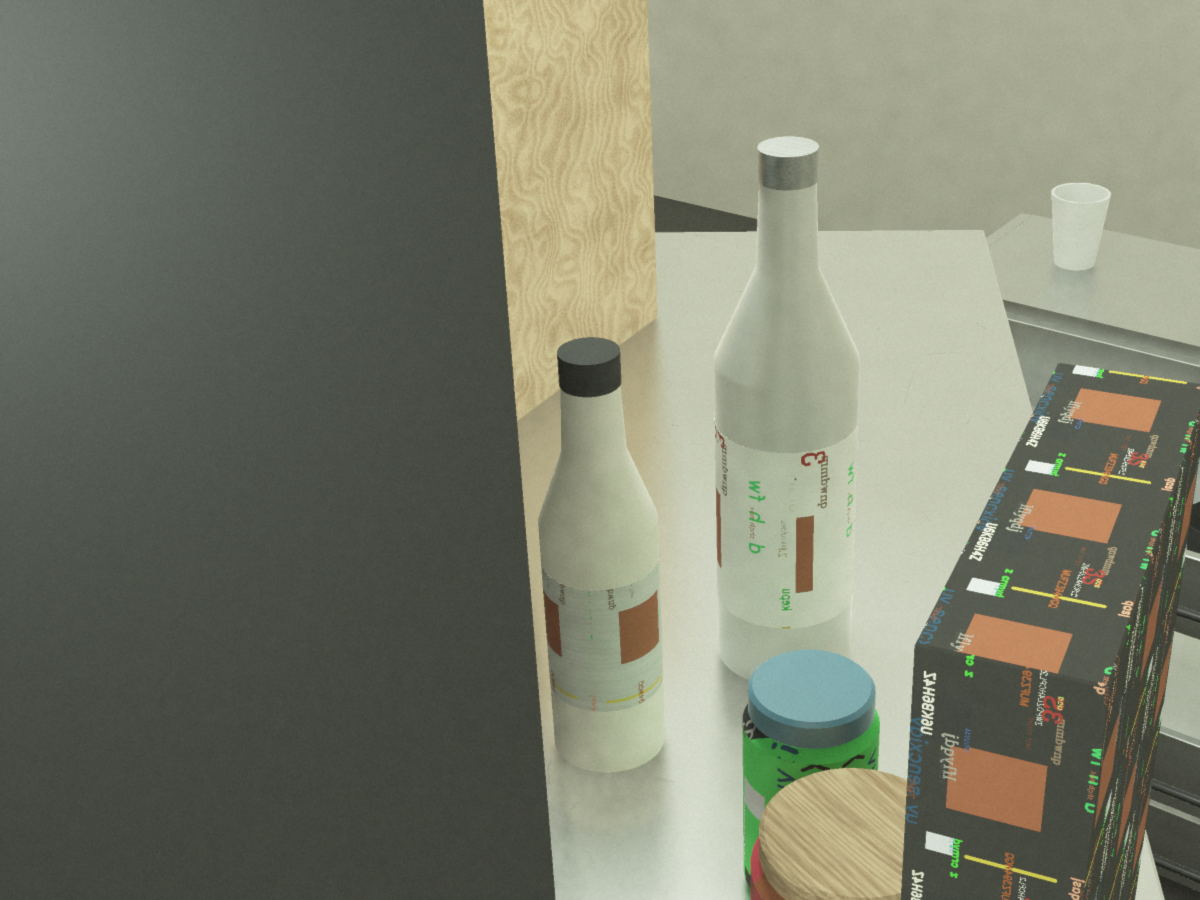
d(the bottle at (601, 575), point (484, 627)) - 0.33 m
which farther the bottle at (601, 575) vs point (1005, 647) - the bottle at (601, 575)
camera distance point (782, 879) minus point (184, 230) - 0.24 m
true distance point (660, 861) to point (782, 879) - 0.16 m
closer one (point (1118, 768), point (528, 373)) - point (1118, 768)
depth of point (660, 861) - 0.83 m
